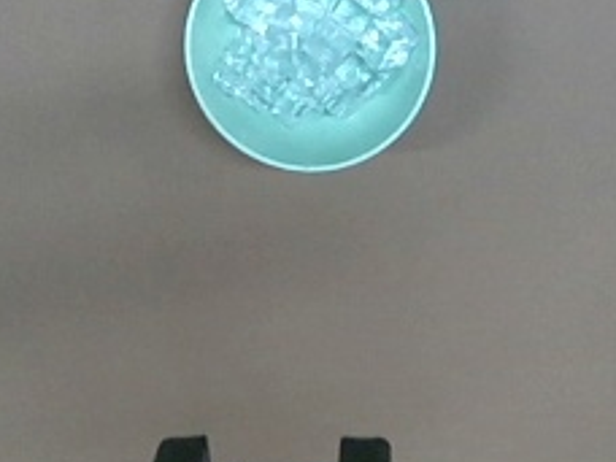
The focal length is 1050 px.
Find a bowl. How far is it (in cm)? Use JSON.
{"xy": [314, 144], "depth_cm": 59.9}
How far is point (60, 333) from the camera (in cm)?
65.8
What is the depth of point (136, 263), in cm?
64.8
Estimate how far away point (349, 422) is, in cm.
66.2
